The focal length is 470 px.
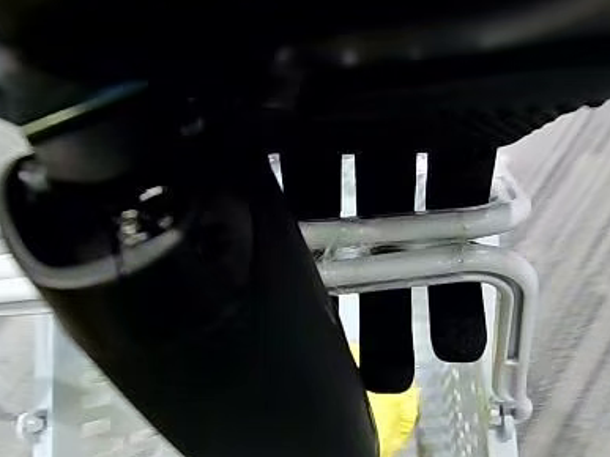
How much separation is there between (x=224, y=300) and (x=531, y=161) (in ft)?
2.55

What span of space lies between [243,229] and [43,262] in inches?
0.94

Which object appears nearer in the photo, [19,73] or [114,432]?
[19,73]

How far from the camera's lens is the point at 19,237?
0.06 meters

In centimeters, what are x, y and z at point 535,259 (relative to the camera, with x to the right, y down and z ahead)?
(32.6, 4.3, 65.0)

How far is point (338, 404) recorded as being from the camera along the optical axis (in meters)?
0.08

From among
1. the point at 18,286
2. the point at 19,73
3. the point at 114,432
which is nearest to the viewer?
the point at 19,73

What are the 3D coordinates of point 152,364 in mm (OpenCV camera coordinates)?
(-20, 18, 63)

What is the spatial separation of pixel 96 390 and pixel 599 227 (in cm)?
66.5

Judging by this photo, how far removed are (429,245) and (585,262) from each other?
0.64 metres

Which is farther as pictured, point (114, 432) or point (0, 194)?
point (114, 432)

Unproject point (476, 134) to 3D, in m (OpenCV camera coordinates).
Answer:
(0.027, -0.015, 0.076)

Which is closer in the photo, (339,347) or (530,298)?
(339,347)

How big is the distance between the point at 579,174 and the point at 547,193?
0.06 m

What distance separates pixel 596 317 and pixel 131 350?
67.0 centimetres

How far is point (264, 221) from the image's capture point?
64mm

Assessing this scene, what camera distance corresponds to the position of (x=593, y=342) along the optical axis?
22.38 inches

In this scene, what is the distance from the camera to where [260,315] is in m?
0.07

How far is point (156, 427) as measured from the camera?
7.3cm

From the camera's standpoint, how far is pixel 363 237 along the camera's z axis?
9.9 cm

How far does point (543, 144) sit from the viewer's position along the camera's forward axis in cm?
75.3

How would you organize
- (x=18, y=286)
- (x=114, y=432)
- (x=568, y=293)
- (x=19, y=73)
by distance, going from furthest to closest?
(x=568, y=293)
(x=114, y=432)
(x=18, y=286)
(x=19, y=73)

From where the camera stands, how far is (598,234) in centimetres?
64.8
